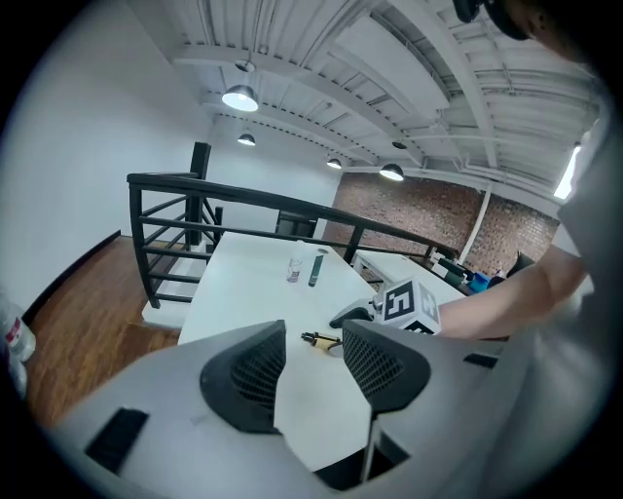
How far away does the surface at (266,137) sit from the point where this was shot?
4.53 meters
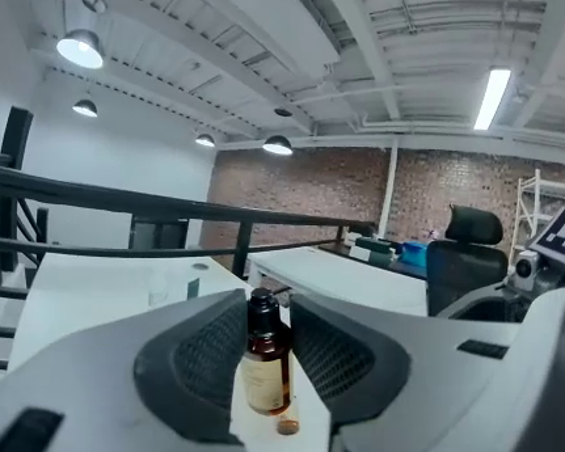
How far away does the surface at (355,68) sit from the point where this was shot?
2.16 meters
